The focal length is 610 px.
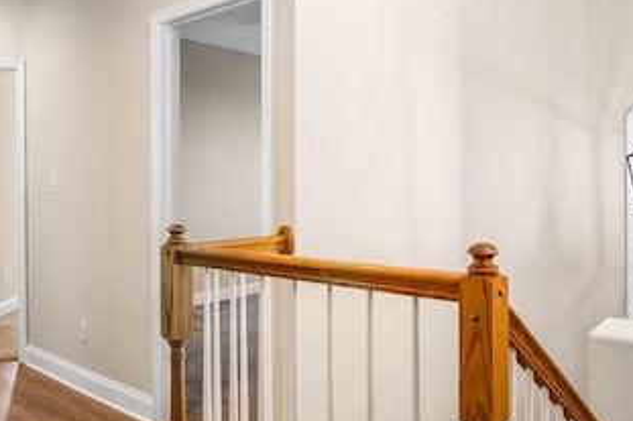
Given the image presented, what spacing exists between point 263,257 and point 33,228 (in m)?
2.78

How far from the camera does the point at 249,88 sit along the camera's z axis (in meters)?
6.84

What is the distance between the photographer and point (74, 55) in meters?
3.70

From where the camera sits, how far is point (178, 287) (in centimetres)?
201

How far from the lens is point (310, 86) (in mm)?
2497

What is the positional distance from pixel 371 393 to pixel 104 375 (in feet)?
7.89

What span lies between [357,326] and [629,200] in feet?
5.95

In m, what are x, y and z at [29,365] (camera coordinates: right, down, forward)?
(-1.83, 1.00, 4.02)

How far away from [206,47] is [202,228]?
1.88 meters

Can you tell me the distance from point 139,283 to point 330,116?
1.38 metres

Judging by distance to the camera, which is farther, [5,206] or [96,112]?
[5,206]

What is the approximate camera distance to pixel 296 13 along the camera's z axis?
7.97ft

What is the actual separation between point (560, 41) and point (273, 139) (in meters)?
2.04

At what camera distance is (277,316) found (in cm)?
265

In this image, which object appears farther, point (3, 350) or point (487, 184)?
point (3, 350)

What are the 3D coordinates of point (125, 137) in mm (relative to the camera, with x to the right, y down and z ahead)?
(-1010, -389, 3296)

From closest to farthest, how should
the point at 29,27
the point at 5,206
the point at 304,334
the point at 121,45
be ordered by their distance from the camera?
the point at 304,334
the point at 121,45
the point at 29,27
the point at 5,206

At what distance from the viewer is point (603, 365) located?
2339mm

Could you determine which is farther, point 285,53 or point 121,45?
point 121,45

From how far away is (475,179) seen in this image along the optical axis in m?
3.59

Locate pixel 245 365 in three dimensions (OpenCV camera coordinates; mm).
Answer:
(-222, 491, 1941)

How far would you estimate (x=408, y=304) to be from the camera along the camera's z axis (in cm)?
300

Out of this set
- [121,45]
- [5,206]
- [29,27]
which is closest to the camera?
[121,45]
